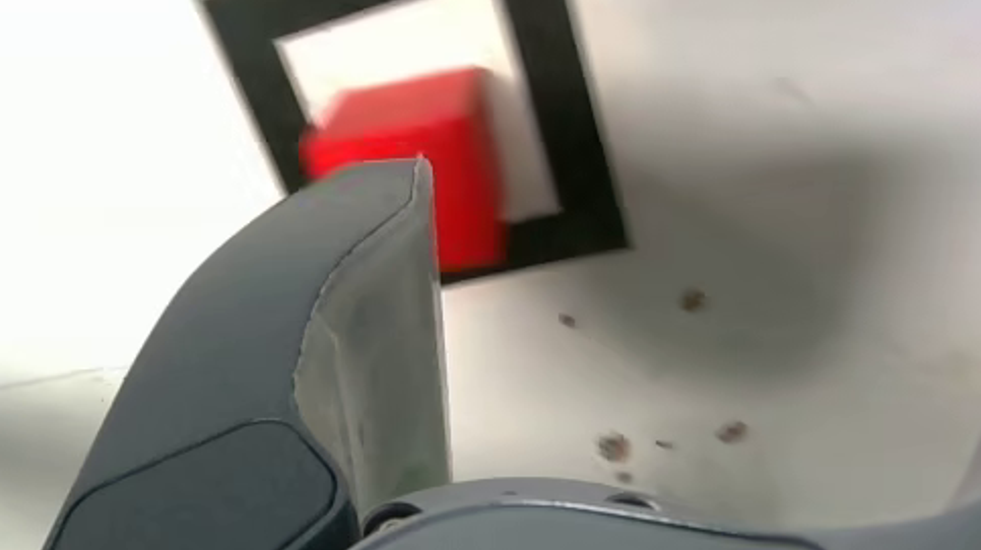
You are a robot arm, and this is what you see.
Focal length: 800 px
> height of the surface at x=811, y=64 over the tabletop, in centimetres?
Approximately 0.0 cm
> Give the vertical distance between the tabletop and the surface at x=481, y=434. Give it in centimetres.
Approximately 0.0 cm
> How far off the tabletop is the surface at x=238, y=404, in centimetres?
Approximately 15.6 cm
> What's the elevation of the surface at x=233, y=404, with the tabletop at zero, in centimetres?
Approximately 15.6 cm
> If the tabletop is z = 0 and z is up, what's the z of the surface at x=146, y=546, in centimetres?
Approximately 17.1 cm
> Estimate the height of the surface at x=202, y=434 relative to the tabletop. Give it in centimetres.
Approximately 16.0 cm
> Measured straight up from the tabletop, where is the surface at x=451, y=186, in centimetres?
Approximately 4.0 cm
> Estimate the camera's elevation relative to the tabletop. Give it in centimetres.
Approximately 21.2 cm
